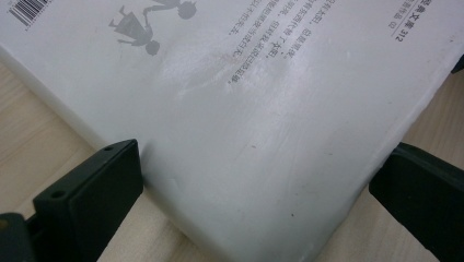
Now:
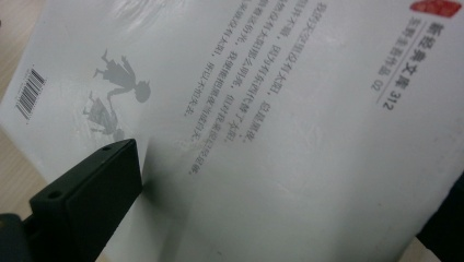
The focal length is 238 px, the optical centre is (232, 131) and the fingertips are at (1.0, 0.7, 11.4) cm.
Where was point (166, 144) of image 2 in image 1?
[206, 56]
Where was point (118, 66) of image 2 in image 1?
out of view
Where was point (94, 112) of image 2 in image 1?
[124, 25]
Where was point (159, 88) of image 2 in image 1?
[205, 9]
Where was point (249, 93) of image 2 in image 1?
[293, 21]
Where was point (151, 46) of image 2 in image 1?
out of view
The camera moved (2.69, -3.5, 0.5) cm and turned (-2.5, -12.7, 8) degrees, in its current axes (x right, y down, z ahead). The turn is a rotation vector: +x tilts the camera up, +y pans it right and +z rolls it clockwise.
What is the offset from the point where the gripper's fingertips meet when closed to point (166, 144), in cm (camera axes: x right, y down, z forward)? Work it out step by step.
Same point in image 1: (206, 56)
Lens distortion: small
With the camera's turn undone = (206, 56) rotated by (2.5, 12.7, -8) degrees = (248, 45)
Parallax in y = 45 − 144 = -99 px
Pixels from centre = 45 − 131 = -86 px
Depth = (focal length × move down − pixels from centre × move ahead) / parallax = (238 × (-3.5) − (-86) × 0.5) / (-99) = (-833 − (-43)) / (-99) = -790 / (-99) = 8.0 cm
Right of the camera = (x − centre x) × depth / focal length = (166 − 232) × 8.0 / 238 = -2.2 cm
Down from the camera = (y − centre y) × depth / focal length = (144 − 131) × 8.0 / 238 = 0.4 cm
Offset = (right, down, depth) − fingertips = (-2.2, 0.4, 8.0) − (1.0, 0.7, 11.4) = (-3.2, -0.3, -3.4) cm
Is that point where the fingertips would close? maybe
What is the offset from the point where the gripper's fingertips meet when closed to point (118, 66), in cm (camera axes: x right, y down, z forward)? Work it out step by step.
Same point in image 1: out of view, so can't triangulate
Depth by eye ≈ 10.2 cm
Right of the camera = (x − centre x) × depth / focal length = (118 − 232) × 10.2 / 238 = -4.9 cm
Down from the camera = (y − centre y) × depth / focal length = (66 − 131) × 10.2 / 238 = -2.8 cm
Offset = (right, down, depth) − fingertips = (-4.9, -2.8, 10.2) − (1.0, 0.7, 11.4) = (-5.9, -3.5, -1.2) cm
Is that point where the fingertips would close? no
